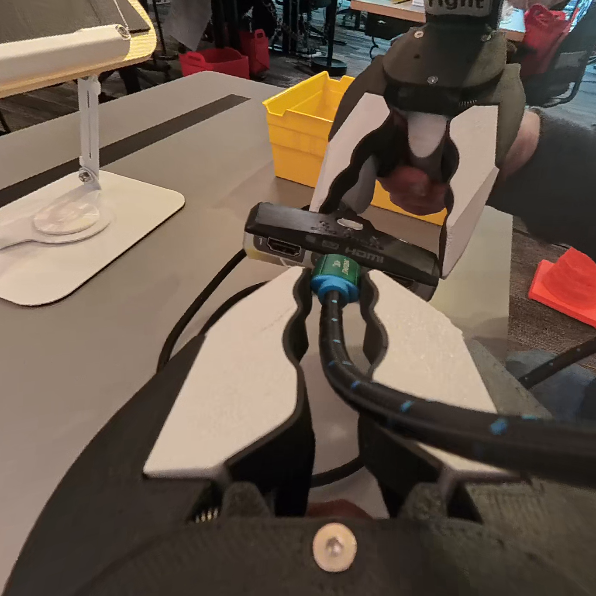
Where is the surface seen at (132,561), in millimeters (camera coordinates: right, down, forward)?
(-22, 36, 50)

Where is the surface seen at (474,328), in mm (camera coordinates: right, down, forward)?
(183, 31, 340)

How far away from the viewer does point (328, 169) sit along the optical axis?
20.7 cm

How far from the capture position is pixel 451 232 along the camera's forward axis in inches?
6.68

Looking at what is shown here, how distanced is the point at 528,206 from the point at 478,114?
148 millimetres

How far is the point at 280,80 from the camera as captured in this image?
3.308 metres

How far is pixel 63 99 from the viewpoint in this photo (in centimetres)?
260.8

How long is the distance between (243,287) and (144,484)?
0.314 m

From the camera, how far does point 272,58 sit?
3.806 metres

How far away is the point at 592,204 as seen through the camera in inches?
10.55

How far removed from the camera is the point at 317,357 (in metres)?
0.313

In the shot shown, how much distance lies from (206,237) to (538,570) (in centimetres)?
42.7

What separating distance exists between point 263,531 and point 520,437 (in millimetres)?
38

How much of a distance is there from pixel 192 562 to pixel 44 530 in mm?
27

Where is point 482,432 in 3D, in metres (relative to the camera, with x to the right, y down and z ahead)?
(0.029, 0.021, 0.052)

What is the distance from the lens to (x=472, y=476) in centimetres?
5.8

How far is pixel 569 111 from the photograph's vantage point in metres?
3.281

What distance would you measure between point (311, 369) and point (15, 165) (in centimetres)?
51.3
